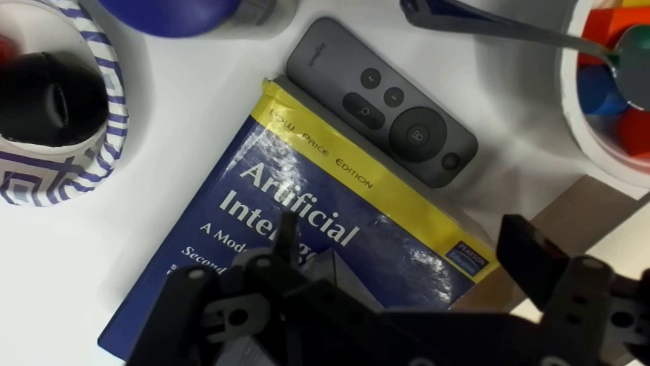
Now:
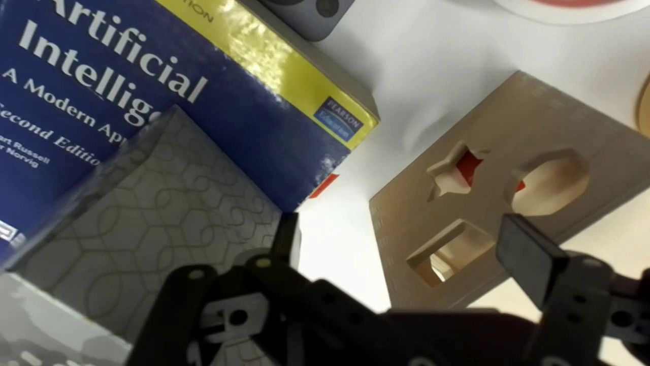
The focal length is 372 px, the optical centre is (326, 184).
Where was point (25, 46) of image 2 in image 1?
[223, 207]
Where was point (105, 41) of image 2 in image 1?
[285, 203]
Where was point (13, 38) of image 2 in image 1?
[216, 202]
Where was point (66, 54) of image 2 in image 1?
[253, 212]
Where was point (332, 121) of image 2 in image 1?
[461, 260]
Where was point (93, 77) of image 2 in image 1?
[269, 228]
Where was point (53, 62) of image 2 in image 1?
[241, 218]
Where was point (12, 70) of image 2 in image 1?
[208, 224]
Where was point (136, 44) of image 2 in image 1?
[308, 204]
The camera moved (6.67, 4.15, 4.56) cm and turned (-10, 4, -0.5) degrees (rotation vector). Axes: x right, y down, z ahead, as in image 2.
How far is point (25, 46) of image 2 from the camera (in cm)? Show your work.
In image 1: (223, 207)
Lens distortion: small
With the camera's turn undone = (223, 207) rotated by (10, -4, 0.5) degrees = (194, 141)
Shift in x = 194 - 25 = 169 px
Pixels from centre = 194 - 326 = -132 px
Depth = (focal length * move right - pixels from centre * move ahead) / shift = (372 * 6.67 - (-132) * 4.56) / 169 = (2481.24 - (-601.92)) / 169 = 3083.16 / 169 = 18.2 cm
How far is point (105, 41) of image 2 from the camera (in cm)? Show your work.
In image 1: (285, 203)
Lens distortion: small
With the camera's turn undone = (285, 203) rotated by (10, -4, 0.5) degrees = (258, 137)
Shift in x = 258 - 105 = 153 px
Pixels from centre = 258 - 326 = -68 px
Depth = (focal length * move right - pixels from centre * move ahead) / shift = (372 * 6.67 - (-68) * 4.56) / 153 = (2481.24 - (-310.08)) / 153 = 2791.32 / 153 = 18.2 cm
